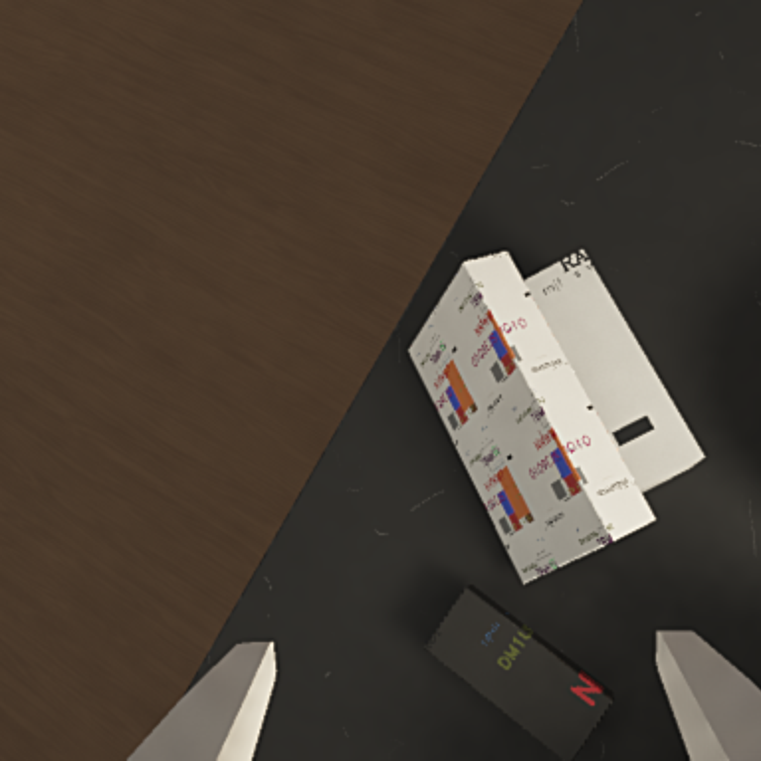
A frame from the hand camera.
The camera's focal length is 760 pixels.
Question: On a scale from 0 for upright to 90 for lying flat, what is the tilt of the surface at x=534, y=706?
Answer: 90 deg

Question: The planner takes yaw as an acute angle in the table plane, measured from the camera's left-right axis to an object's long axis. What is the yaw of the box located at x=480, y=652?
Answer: 37 deg

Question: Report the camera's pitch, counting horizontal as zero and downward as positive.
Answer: 70 deg

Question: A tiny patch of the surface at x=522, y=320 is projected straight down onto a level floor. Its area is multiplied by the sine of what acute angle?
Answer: 56 deg

